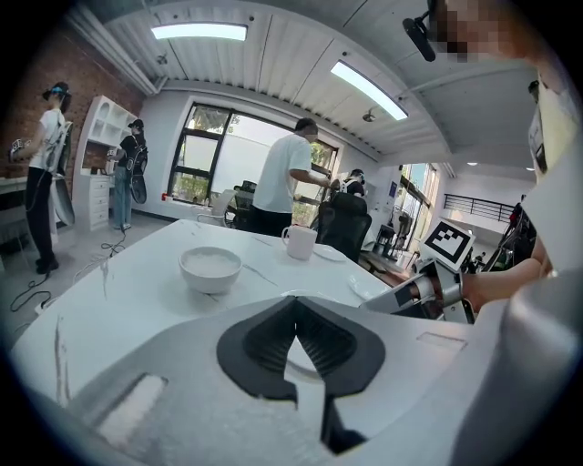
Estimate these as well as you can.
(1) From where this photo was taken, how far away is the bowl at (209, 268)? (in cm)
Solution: 18.9 cm
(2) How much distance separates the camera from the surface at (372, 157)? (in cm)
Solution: 305.4 cm
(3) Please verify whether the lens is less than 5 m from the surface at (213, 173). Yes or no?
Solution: yes
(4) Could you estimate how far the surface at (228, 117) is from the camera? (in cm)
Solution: 226.4 cm
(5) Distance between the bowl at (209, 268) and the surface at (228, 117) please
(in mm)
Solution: 3413 mm
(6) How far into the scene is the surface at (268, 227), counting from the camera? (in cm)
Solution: 120.8 cm
